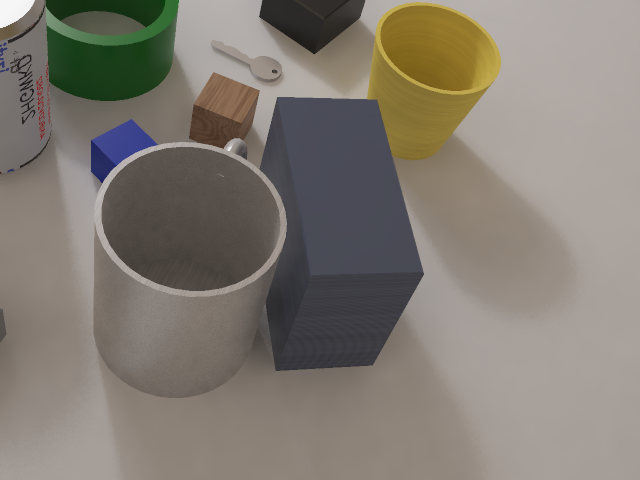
Looking at the surface at (165, 129) and the box at pixel (336, 234), the one further back is the surface at (165, 129).
The range from the camera to the key at pixel (256, 65) is 61.0 cm.
From the box at pixel (336, 234) to the surface at (165, 129) it is 19.0 cm.
